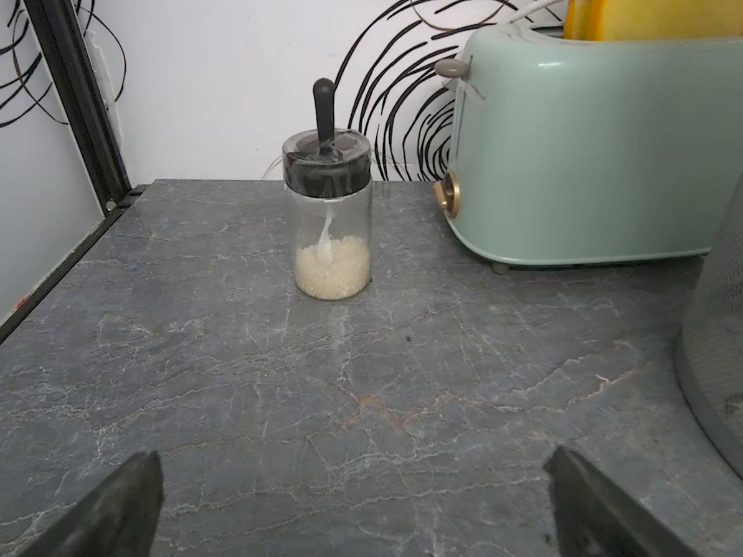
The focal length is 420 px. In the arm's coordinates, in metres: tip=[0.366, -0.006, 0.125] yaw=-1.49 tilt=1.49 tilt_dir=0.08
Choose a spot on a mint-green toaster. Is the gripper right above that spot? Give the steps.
Mint-green toaster: pixel (600, 144)
Where the gripper would land: below the image
Error right in the image ≈ 0.166 m
Error up in the image ≈ 0.208 m
Image right, in the arm's axes = (cos(yaw), sin(yaw)) = (cos(-1.49), sin(-1.49)) = (0.081, -0.997)
Image up, in the arm's axes = (-sin(yaw), cos(yaw)) = (0.997, 0.081)
Move = error right * image right + error up * image up = 0.166 * (0.081, -0.997) + 0.208 * (0.997, 0.081) = (0.221, -0.149) m
New position = tip + move = (0.366, -0.006) + (0.221, -0.149) = (0.587, -0.155) m
Distance to move = sqrt(0.221^2 + (-0.149)^2) = 0.267 m
Lined up (within 0.02 m)? 0.267 >= 0.02, so no
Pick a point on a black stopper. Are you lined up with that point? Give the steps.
Black stopper: pixel (327, 180)
Where the gripper would land: below the image
Error right in the image ≈ -0.015 m
Error up in the image ≈ 0.195 m
Image right, in the arm's axes = (cos(yaw), sin(yaw)) = (cos(-1.49), sin(-1.49)) = (0.081, -0.997)
Image up, in the arm's axes = (-sin(yaw), cos(yaw)) = (0.997, 0.081)
Move = error right * image right + error up * image up = -0.015 * (0.081, -0.997) + 0.195 * (0.997, 0.081) = (0.193, 0.031) m
New position = tip + move = (0.366, -0.006) + (0.193, 0.031) = (0.559, 0.025) m
Distance to move = sqrt(0.193^2 + 0.031^2) = 0.195 m
Lined up (within 0.02 m)? 0.195 >= 0.02, so no
